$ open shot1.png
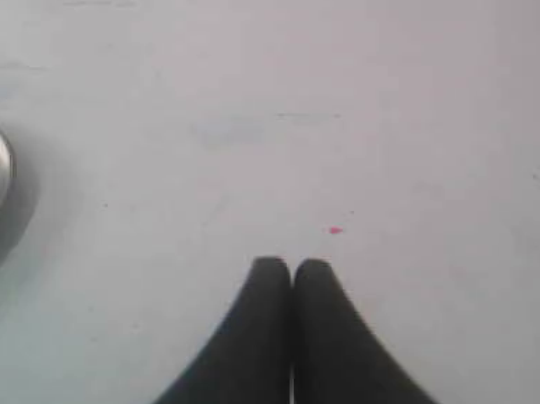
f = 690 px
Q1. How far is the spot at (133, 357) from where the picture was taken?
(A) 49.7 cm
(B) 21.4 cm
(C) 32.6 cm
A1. C

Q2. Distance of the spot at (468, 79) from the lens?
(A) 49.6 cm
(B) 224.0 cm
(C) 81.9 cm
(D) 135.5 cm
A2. A

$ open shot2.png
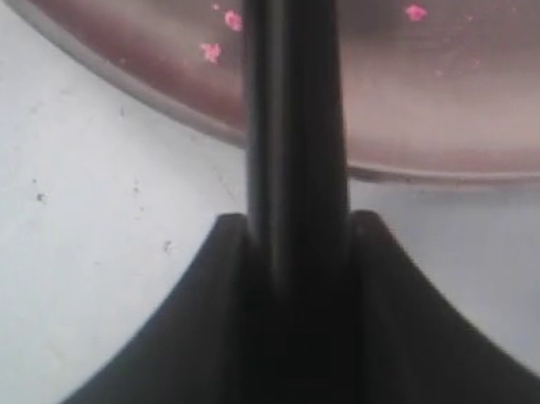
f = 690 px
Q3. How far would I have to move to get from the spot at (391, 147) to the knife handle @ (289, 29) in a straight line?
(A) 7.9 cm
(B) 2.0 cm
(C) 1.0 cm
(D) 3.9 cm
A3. D

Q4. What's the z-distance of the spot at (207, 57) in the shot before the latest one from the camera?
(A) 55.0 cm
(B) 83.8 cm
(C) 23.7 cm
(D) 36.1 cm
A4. A

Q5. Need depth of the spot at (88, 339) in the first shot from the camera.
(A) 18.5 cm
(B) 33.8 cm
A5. B

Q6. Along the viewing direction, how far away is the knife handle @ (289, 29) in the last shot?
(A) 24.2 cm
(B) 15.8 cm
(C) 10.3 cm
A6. C

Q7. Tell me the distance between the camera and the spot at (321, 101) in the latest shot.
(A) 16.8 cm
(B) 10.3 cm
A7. B

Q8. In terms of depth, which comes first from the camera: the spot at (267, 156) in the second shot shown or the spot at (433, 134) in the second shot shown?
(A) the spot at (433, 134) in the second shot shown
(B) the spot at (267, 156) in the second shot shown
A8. B

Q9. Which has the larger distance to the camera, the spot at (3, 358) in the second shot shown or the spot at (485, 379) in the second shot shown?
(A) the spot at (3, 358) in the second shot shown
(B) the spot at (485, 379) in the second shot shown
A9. A

